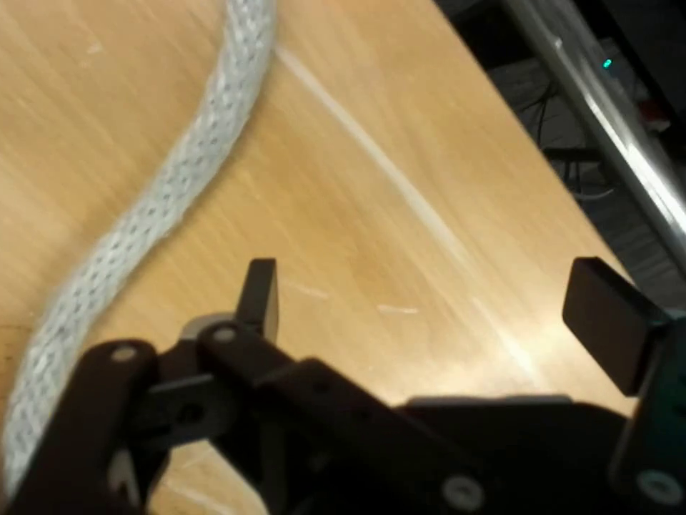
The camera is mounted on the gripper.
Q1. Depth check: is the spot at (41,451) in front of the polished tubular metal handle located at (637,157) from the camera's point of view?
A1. yes

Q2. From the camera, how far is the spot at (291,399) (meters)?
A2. 0.088 m.

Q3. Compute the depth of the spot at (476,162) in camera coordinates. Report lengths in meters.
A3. Looks like 0.217 m.

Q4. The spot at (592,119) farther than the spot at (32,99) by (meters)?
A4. The spot at (592,119) is 0.070 m farther back.

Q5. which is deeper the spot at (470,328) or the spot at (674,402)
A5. The spot at (470,328), it's more distant.

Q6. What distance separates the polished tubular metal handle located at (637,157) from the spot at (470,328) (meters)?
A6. I get 0.122 m.

